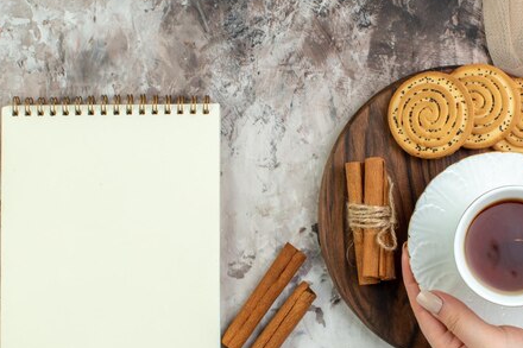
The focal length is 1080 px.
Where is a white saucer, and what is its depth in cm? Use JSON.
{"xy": [449, 212], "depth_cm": 69.1}
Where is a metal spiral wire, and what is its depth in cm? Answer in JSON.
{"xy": [106, 106], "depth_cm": 79.9}
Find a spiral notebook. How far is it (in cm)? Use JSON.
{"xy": [109, 258], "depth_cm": 79.9}
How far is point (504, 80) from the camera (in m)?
0.752
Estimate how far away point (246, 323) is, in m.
0.794
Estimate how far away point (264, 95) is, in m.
0.812
